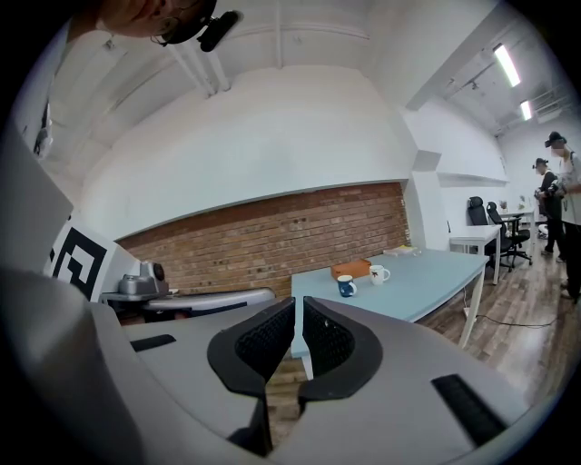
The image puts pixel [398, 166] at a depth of 1020 millimeters.
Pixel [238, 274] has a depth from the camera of 1117 millimeters.
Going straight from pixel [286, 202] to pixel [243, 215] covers 382 millimeters.
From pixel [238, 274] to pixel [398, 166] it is 1757 millimeters.
